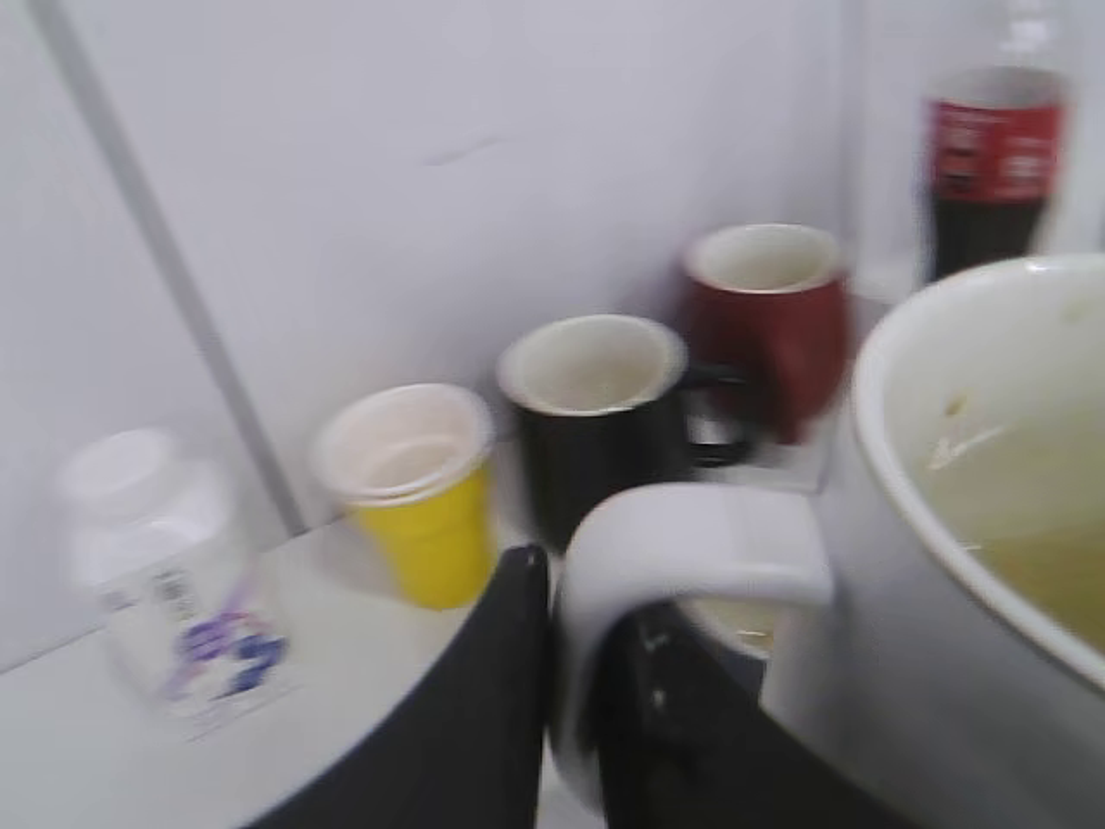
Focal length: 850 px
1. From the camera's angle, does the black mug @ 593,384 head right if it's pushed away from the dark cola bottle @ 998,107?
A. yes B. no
B.
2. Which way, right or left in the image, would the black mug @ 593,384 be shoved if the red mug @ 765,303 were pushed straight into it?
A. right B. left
B.
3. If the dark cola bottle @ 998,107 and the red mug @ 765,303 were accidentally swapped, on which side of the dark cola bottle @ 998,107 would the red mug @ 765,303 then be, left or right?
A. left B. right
B.
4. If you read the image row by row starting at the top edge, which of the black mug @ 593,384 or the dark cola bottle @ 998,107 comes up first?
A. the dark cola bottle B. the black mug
A.
